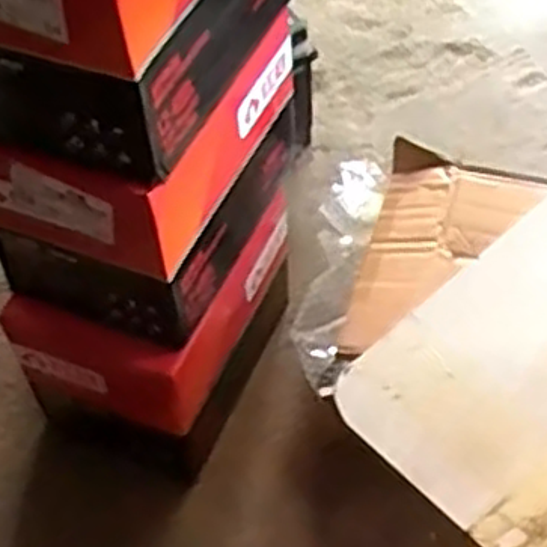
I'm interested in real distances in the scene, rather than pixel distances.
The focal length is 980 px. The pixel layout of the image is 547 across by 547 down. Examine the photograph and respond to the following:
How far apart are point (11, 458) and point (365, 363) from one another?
0.607 metres

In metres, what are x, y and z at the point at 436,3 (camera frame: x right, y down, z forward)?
(0.233, -0.386, 1.392)

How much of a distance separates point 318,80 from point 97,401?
0.561 meters

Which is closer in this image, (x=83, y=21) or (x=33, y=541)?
(x=83, y=21)

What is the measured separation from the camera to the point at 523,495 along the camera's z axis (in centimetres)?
50.5

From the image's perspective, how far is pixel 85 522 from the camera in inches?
38.85

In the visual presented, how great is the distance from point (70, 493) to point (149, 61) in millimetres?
538

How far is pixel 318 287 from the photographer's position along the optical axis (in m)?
1.060

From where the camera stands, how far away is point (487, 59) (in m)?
1.322

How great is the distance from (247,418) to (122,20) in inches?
22.26

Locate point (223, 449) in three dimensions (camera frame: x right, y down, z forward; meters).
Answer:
(-0.052, 0.185, 1.028)

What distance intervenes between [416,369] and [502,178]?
20.32 inches

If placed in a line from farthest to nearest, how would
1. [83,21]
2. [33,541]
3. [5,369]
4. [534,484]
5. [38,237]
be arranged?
[5,369] > [33,541] > [38,237] > [83,21] > [534,484]

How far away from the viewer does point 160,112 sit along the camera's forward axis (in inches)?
25.90

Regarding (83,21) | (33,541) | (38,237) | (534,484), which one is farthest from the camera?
(33,541)

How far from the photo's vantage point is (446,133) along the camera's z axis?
1263 millimetres

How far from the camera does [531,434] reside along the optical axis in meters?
0.523

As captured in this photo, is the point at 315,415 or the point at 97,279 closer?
the point at 97,279

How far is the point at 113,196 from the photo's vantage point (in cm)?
72.8

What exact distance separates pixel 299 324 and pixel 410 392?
496 millimetres

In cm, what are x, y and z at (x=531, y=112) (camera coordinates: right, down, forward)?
(33.2, -20.8, 125.0)

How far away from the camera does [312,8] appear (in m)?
1.372

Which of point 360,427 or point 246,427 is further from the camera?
point 246,427
